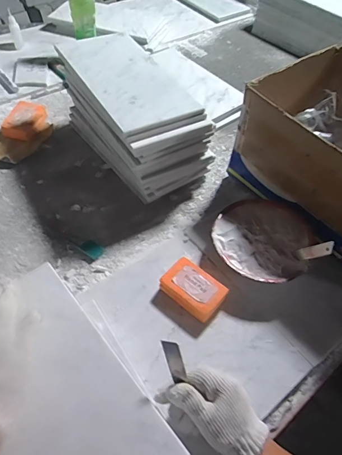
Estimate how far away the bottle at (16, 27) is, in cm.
97.1
